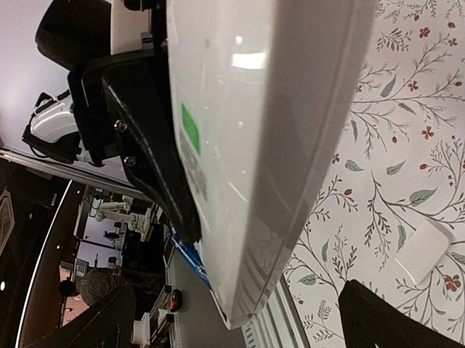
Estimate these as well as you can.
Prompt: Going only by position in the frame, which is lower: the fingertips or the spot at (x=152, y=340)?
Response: The spot at (x=152, y=340).

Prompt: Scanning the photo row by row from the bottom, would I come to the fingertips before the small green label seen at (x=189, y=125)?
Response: Yes.

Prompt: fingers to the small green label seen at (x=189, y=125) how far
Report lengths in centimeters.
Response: 7.5 cm.

